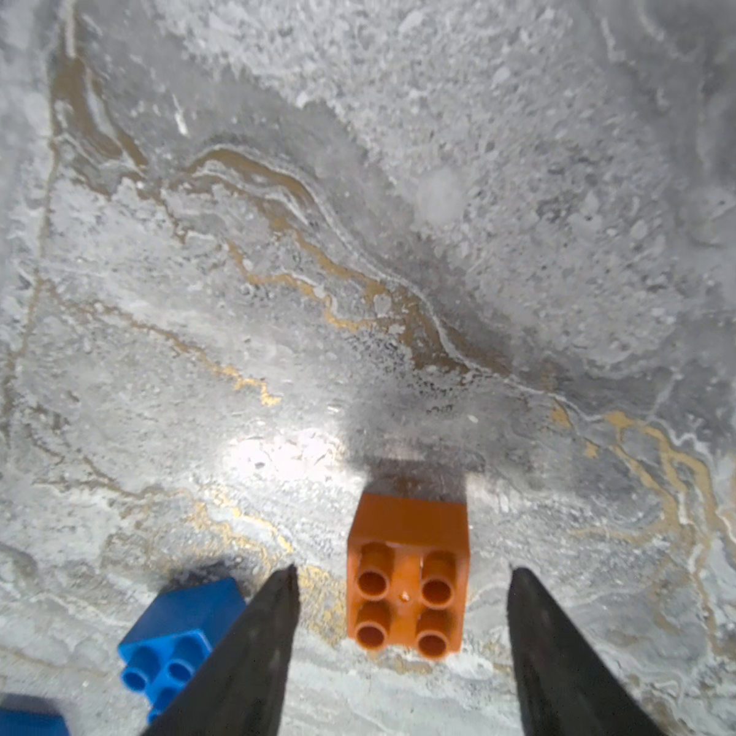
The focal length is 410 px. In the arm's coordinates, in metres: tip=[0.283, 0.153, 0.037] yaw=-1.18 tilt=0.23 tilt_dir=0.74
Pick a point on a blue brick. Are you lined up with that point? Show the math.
Blue brick: at (174, 635)
Where the gripper would land: (409, 569)
Error right in the image ~ -0.071 m
Error up in the image ~ -0.033 m
Image right, in the arm's axes = (cos(yaw), sin(yaw)) = (cos(-1.18), sin(-1.18)) = (0.381, -0.925)
Image up, in the arm's axes = (-sin(yaw), cos(yaw)) = (0.925, 0.381)
Move = error right * image right + error up * image up = -0.071 * (0.381, -0.925) + (-0.033) * (0.925, 0.381) = (-0.058, 0.053) m
Goal = tip + move = (0.283, 0.153) + (-0.058, 0.053) = (0.225, 0.206) m
Length of the move = sqrt((-0.058)**2 + 0.053**2) = 0.079 m
Lined up (within 0.02 m)? 0.079 >= 0.02, so no
